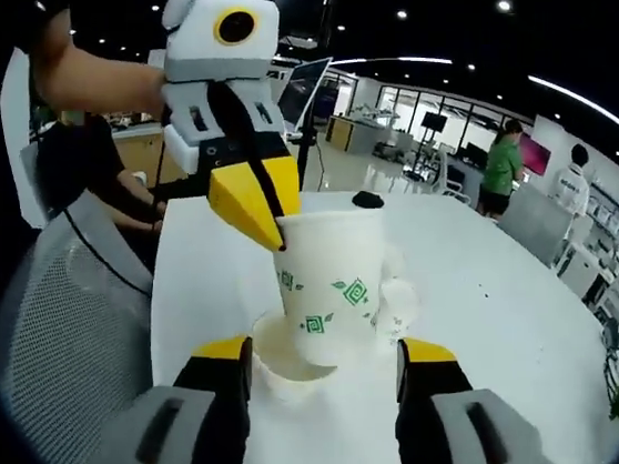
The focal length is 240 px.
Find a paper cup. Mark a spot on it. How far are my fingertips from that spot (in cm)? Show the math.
Where the fingertips would meet: at (341, 323), depth: about 12.8 cm
Paper cup: at (327, 269), depth: about 10.7 cm
Forward = object depth - fingertip depth = 10.7 - 12.8 = -2.1 cm
Right of the fingertips: about -0.9 cm
Down from the fingertips: about -3.6 cm
Total distance = sqrt(forward^2 + right^2 + down^2) = sqrt((-2.1)^2 + (-0.9)^2 + (-3.6)^2) = 4.3 cm
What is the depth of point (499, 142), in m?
1.626
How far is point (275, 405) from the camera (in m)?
0.188
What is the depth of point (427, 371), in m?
0.074
